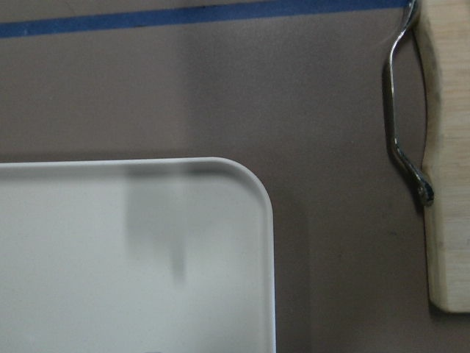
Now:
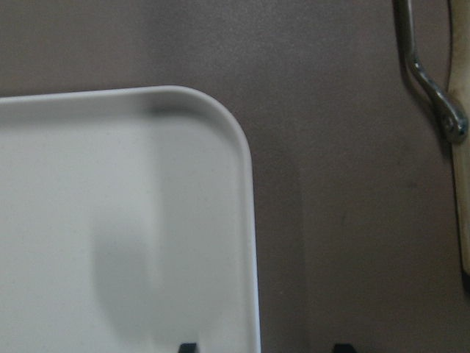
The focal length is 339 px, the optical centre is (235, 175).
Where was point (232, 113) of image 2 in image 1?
[258, 174]
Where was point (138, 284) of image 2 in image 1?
[184, 299]
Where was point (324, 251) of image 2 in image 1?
[325, 280]
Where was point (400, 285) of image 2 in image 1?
[381, 309]
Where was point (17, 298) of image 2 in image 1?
[92, 307]
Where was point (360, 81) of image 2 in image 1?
[356, 154]
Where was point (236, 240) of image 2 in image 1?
[258, 270]
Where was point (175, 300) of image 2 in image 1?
[212, 313]
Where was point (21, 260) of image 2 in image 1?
[96, 278]
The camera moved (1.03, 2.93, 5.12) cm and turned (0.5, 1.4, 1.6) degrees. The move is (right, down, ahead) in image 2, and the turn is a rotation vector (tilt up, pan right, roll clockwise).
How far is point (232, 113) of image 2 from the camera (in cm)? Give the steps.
In image 1: (258, 174)
Lens distortion: small
Corrected for the turn = (258, 174) rotated by (-0.5, -1.4, -1.6) degrees = (250, 176)
Parallax in y = 176 - 113 = 63 px
Pixels from centre = 176 - 175 = 1 px
Depth = (focal length * move down - pixels from centre * move ahead) / parallax = (339 * 2.93 - 1 * 5.12) / 63 = (993.27 - 5.12) / 63 = 988.15 / 63 = 15.7 cm
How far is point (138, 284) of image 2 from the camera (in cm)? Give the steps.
In image 1: (184, 299)
Lens distortion: small
Corrected for the turn = (184, 299) rotated by (-0.5, -1.4, -1.6) degrees = (179, 304)
Parallax in x = 179 - 138 = 41 px
Pixels from centre = 179 - 235 = -56 px
Depth = (focal length * move right - pixels from centre * move ahead) / parallax = (339 * 1.03 - (-56) * 5.12) / 41 = (349.17 - (-286.72)) / 41 = 635.89 / 41 = 15.5 cm
